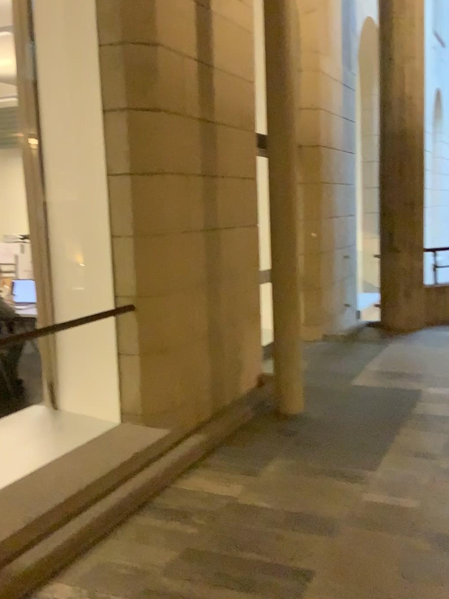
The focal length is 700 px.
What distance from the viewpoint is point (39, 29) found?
4.63 meters

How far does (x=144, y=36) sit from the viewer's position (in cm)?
427

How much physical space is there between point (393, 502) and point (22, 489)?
1.86 m

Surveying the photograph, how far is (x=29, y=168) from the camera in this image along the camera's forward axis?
485 cm

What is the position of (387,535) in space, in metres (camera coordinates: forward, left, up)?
(3.15, -0.73, -1.06)

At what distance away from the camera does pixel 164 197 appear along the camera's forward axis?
4458 mm

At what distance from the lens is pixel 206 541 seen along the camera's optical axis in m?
3.17

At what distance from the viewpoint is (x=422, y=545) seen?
305 cm

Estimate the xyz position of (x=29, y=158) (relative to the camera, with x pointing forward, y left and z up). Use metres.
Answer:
(4.83, 1.36, 0.98)

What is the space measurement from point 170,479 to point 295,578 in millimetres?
1189

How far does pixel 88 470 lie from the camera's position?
378cm

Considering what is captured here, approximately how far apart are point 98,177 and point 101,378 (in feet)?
4.30

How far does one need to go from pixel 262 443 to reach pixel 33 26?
10.3 feet

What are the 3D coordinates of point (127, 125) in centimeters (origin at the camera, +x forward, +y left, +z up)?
(429, 60, 108)

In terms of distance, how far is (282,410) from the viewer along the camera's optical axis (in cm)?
484

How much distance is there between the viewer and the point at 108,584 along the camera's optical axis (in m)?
2.83

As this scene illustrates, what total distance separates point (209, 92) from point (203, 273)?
4.25ft
